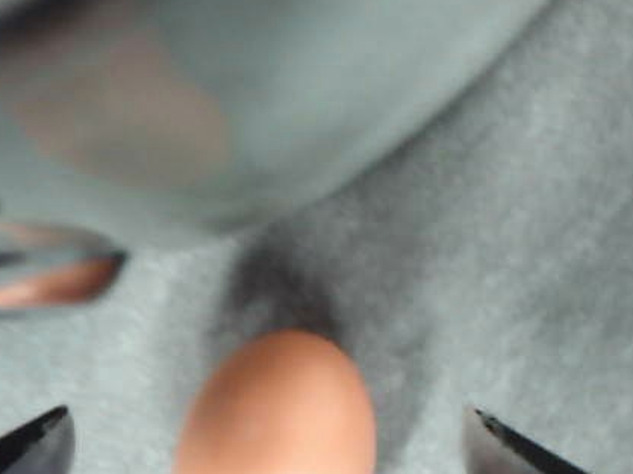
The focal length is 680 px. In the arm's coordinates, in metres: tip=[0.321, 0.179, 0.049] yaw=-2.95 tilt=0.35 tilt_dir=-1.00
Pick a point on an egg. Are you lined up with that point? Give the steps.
Egg: at (276, 462)
Spot straight below the gripper: (280, 423)
Offset right in the picture ≈ 0.000 m
Offset up in the picture ≈ -0.007 m
Picture right, in the arm's axes = (cos(yaw), sin(yaw)) = (cos(-2.95), sin(-2.95)) = (-0.982, -0.190)
Picture up, in the arm's axes = (-sin(yaw), cos(yaw)) = (0.190, -0.982)
Move = offset right * picture right + offset up * picture up = 0.000 * (-0.982, -0.190) + (-0.007) * (0.190, -0.982) = (-0.001, 0.007) m
Target = tip + move = (0.321, 0.179) + (-0.001, 0.007) = (0.320, 0.186) m
Length of the move = sqrt((-0.001)^2 + 0.007^2) = 0.007 m
Lined up (within 0.02 m)? 0.007 < 0.02, so yes
